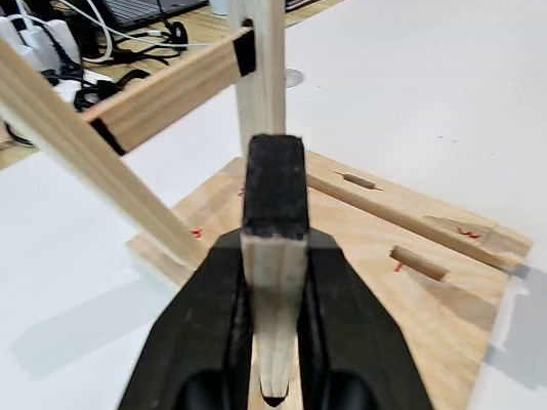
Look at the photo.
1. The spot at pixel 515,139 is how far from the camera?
Approximately 33.9 centimetres.
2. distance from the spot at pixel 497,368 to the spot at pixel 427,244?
That's roughly 8.5 centimetres.
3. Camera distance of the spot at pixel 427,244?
About 22.0 centimetres from the camera.
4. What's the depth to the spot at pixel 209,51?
Its depth is about 18.3 centimetres.
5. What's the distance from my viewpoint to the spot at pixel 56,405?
Maybe 18.5 centimetres.
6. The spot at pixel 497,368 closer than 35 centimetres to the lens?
yes
